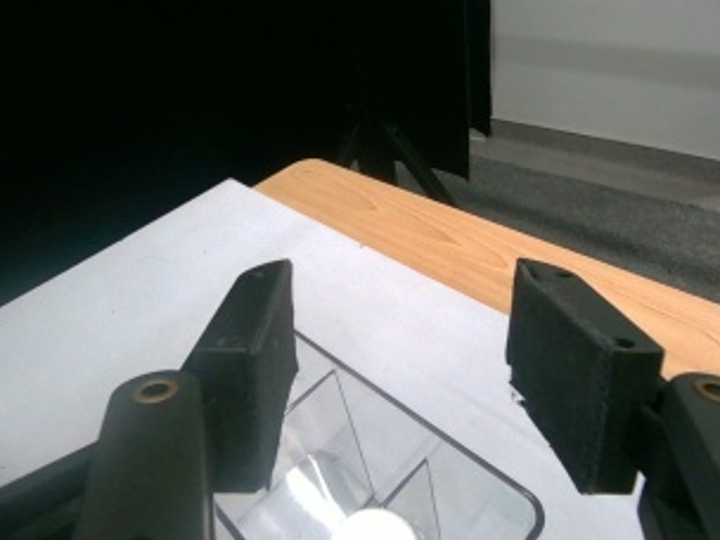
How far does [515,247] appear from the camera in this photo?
0.398m

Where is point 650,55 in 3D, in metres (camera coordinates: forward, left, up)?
(1.319, -0.745, 0.551)

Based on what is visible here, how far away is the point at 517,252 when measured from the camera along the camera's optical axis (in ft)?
1.289

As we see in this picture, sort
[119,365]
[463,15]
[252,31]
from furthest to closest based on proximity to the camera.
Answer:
[463,15] → [252,31] → [119,365]

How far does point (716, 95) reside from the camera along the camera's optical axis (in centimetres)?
127.1

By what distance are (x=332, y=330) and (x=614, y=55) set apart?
4.576 feet

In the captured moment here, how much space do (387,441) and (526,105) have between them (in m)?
1.669

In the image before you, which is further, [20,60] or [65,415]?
[20,60]

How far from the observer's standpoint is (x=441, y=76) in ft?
4.417

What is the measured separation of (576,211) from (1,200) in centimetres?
134.1

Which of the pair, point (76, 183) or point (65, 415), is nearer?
point (65, 415)

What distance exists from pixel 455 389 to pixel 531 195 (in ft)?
4.491

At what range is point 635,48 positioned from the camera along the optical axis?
1332mm

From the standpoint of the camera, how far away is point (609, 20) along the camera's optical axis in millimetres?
1336

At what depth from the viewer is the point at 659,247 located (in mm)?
1282

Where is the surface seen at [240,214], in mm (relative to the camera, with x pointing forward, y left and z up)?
(470, 109, 51)

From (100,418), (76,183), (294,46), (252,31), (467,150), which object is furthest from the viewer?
(467,150)

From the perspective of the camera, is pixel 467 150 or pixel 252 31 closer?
pixel 252 31

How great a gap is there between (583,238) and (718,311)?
1.110 metres

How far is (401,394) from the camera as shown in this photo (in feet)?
0.955

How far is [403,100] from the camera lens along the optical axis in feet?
4.693

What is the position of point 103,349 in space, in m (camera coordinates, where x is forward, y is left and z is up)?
(0.360, 0.181, -0.056)

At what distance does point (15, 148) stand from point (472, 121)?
1.428 metres
